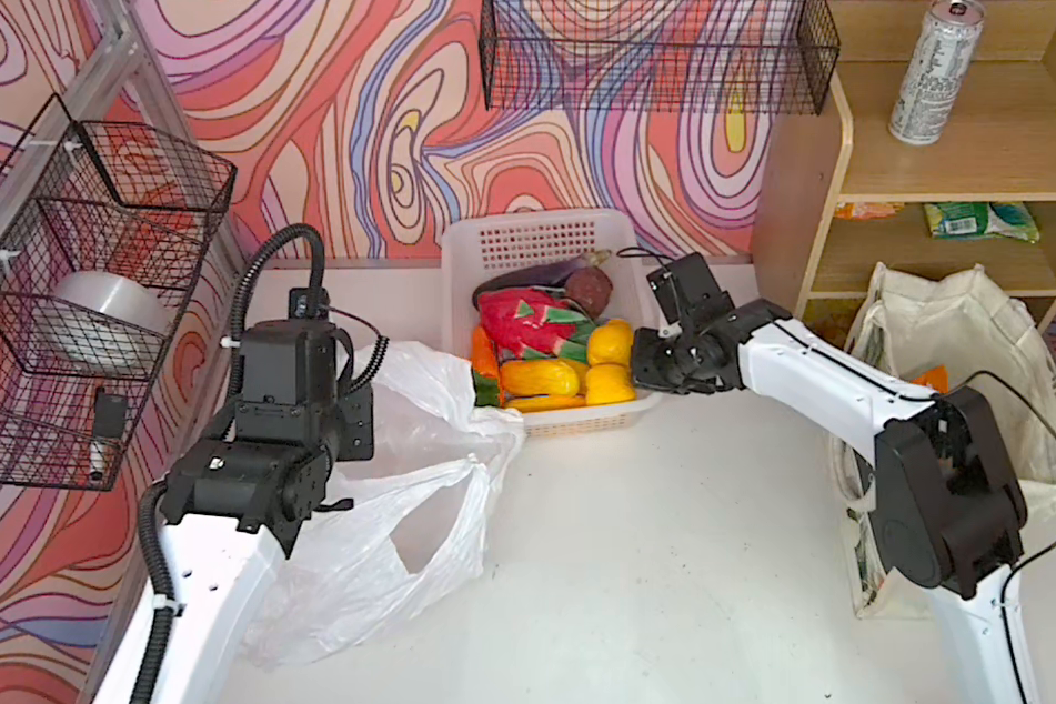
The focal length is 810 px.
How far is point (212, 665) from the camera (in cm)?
45.2
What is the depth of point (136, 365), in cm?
76.2
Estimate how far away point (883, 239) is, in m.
1.041
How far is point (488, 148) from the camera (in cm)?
113.1
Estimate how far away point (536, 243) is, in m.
1.184
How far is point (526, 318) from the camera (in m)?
1.044
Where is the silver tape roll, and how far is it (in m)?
(120, 295), 0.749 m
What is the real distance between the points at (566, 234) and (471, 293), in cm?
16.1
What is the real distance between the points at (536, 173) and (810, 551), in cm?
63.1
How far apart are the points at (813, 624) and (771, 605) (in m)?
0.048
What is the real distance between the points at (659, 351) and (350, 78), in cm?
54.1
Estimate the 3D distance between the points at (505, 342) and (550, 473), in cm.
18.8
